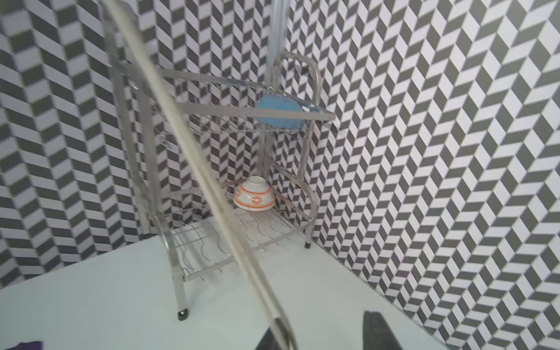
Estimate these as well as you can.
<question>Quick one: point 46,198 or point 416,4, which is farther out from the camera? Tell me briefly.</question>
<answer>Point 46,198 is farther.</answer>
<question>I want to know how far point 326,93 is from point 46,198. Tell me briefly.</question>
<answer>The distance is about 0.59 metres.</answer>
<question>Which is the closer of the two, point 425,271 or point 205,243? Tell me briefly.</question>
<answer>It looks like point 425,271 is nearer.</answer>
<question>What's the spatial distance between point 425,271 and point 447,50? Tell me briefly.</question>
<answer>It's about 0.39 metres.</answer>
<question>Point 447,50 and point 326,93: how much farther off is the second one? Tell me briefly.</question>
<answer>0.19 metres.</answer>
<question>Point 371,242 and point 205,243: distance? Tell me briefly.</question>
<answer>My estimate is 0.41 metres.</answer>
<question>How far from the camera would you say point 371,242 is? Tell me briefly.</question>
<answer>Its depth is about 0.53 metres.</answer>
